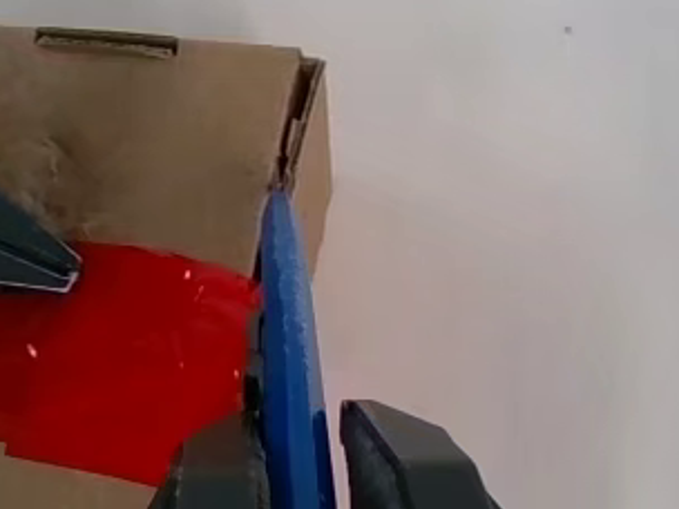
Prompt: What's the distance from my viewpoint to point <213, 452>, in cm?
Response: 7.7 centimetres

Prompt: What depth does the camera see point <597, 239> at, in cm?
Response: 23.7 centimetres

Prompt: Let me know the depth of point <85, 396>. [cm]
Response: 16.1 centimetres

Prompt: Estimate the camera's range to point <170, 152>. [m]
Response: 0.183 metres

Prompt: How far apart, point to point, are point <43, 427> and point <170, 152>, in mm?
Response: 61 millimetres

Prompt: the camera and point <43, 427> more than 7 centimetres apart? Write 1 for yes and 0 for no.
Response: 1

